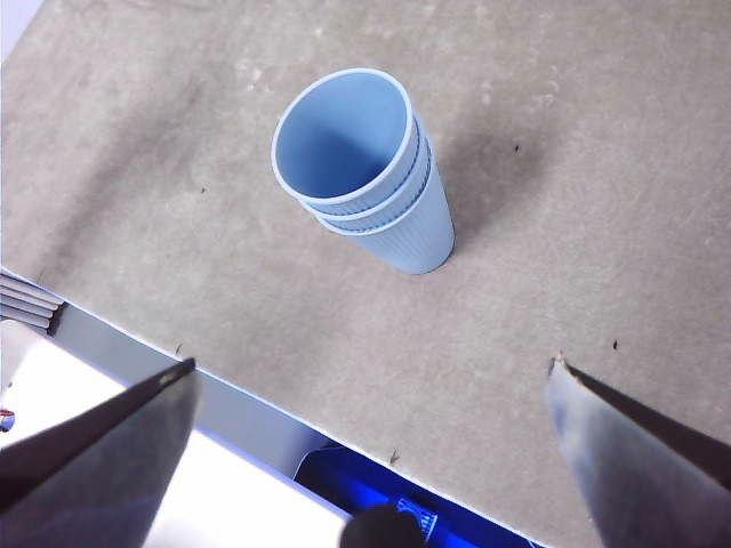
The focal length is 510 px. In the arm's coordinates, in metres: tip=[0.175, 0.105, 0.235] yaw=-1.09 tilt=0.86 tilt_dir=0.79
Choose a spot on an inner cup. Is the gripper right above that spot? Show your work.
Inner cup: at (340, 134)
Where the gripper would land: (491, 456)
Offset right in the image ≈ -0.059 m
Offset up in the image ≈ 0.177 m
Image right, in the arm's axes = (cos(yaw), sin(yaw)) = (cos(-1.09), sin(-1.09)) = (0.462, -0.887)
Image up, in the arm's axes = (-sin(yaw), cos(yaw)) = (0.887, 0.462)
Move = offset right * image right + offset up * image up = -0.059 * (0.462, -0.887) + 0.177 * (0.887, 0.462) = (0.130, 0.134) m
Target = tip + move = (0.175, 0.105) + (0.130, 0.134) = (0.305, 0.239) m
Length of the move = sqrt(0.130^2 + 0.134^2) = 0.187 m
Lined up (within 0.02 m)? 0.187 >= 0.02, so no
